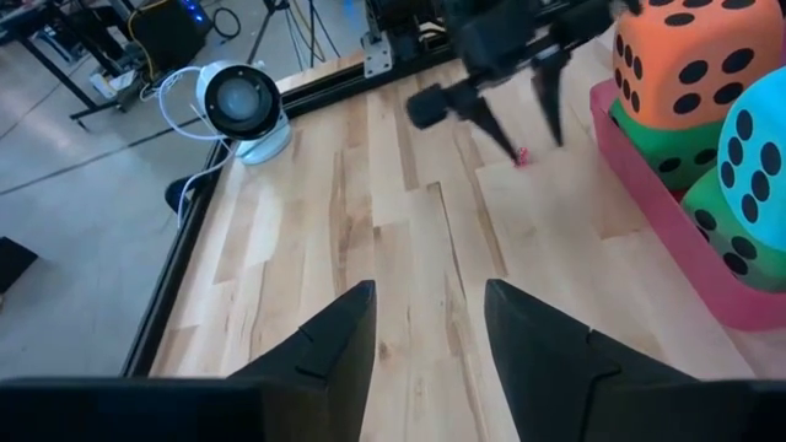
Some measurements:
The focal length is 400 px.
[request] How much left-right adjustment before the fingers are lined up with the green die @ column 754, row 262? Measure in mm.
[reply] The horizontal offset in the image from the tool tip to the green die @ column 754, row 262 is 219 mm right.
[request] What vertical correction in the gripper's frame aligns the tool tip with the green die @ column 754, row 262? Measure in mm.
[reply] For the arm to point straight at the green die @ column 754, row 262, its up/down shift in the tool frame is 53 mm down.
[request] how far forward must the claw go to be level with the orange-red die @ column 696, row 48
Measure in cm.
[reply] The remaining forward travel before the fingers are even with the orange-red die @ column 696, row 48 is 18.5 cm.
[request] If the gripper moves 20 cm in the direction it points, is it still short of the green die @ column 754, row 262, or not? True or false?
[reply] false
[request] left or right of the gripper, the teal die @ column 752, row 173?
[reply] Relative to my fingers, the teal die @ column 752, row 173 is on my right.
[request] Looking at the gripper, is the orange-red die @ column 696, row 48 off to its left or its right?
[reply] Aligning the TCP with the orange-red die @ column 696, row 48 requires a shift to the right.
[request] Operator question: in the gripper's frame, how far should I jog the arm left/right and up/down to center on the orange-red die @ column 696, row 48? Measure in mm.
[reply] Aligning the claw with the orange-red die @ column 696, row 48 in the tool frame takes 185 mm right and 76 mm up.
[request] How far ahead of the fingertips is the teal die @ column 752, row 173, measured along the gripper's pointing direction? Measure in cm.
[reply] The approach-axis offset between the TCP and the teal die @ column 752, row 173 is 11.9 cm.
